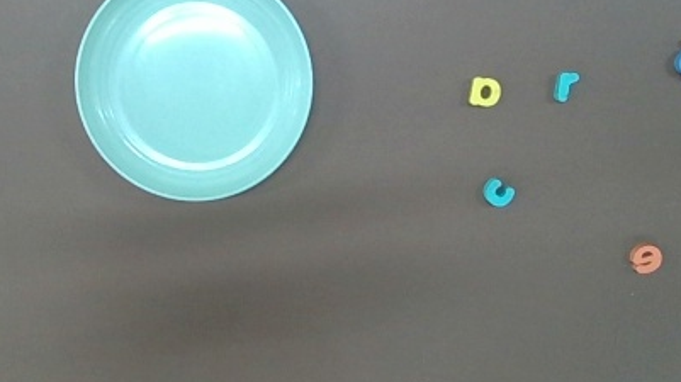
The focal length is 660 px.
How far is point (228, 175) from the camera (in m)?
0.573
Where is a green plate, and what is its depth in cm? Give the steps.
Pixel: (196, 82)
Edge pixels: (75, 81), (311, 81)
Apparent size = 311 - 75 = 236 px
Actual size ~ 19.7 cm
Depth = focal length * actual size / apparent size = 660 * 19.7 / 236 = 55.1 cm
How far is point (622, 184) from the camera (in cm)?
58.5
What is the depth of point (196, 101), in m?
0.569
